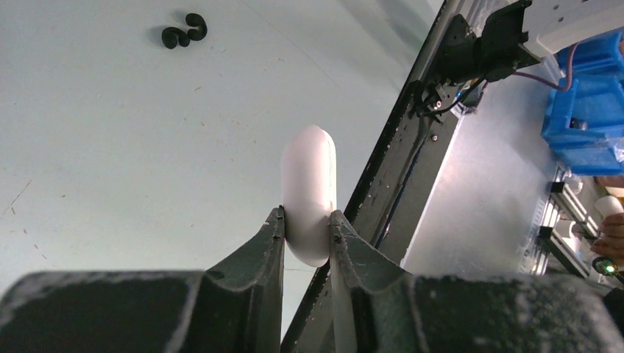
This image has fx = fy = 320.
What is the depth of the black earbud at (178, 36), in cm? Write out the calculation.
Real span ≈ 2.5 cm
Edge pixels: (162, 39), (187, 35)
Span in pixels = √((187 − 162)² + (39 − 35)²) = 25 px
Distance = focal length × real span / span in pixels = 320 × 2.5 / 25 = 32.0 cm
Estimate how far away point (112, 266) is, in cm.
30.2
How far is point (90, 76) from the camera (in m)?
0.291
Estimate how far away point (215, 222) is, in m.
0.352
